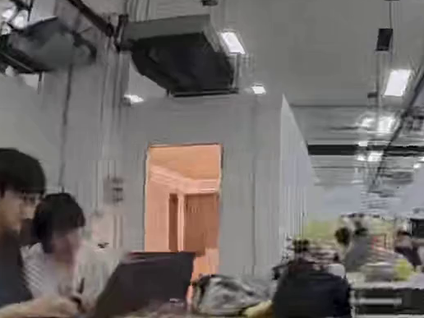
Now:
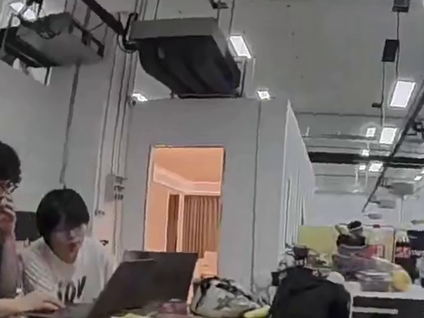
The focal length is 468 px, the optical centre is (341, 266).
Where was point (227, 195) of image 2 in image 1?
[225, 191]
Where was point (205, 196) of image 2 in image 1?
[204, 194]
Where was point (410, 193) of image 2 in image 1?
[410, 181]
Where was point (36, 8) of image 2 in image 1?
[26, 15]
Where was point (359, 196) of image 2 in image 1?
[359, 187]
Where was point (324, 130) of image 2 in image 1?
[321, 122]
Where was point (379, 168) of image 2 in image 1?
[378, 157]
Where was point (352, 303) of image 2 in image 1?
[354, 295]
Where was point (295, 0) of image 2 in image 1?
out of view
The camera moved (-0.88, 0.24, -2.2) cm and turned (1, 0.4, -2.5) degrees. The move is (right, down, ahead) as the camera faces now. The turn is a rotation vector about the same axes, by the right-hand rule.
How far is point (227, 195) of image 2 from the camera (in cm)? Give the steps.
In image 1: (225, 191)
Lens distortion: small
Without the rotation = (225, 191) rotated by (-1, -0.4, 2.5) degrees = (225, 194)
Shift in x = 225 − 227 = -2 px, too small to triangulate
Estimated depth ≈ 618.9 cm
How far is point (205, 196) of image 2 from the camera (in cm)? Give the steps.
In image 1: (204, 194)
Lens distortion: too large to triangulate
Estimated depth ≈ 633.9 cm
